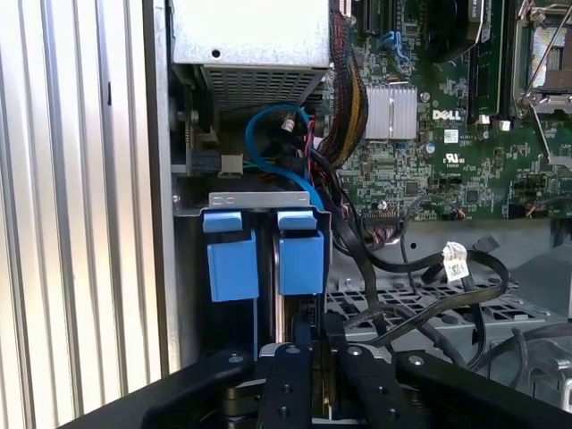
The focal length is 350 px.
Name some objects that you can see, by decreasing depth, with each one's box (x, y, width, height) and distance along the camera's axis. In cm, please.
- green motherboard: [340, 0, 232, 220], 31.5 cm
- silver heat sink: [365, 85, 52, 54], 28.8 cm
- black cable: [461, 274, 26, 95], 24.6 cm
- black cooling fan: [427, 0, 58, 63], 24.1 cm
- blue cable: [245, 104, 79, 106], 21.5 cm
- multicolored wire bundle: [318, 11, 50, 158], 21.4 cm
- black cable: [473, 323, 99, 49], 20.7 cm
- black cable: [319, 191, 68, 144], 20.0 cm
- black cable: [509, 328, 20, 61], 19.4 cm
- blue plastic drive caddy: [277, 210, 47, 86], 16.0 cm
- blue plastic drive caddy: [203, 212, 56, 90], 15.6 cm
- silver heat sink: [172, 0, 158, 112], 13.9 cm

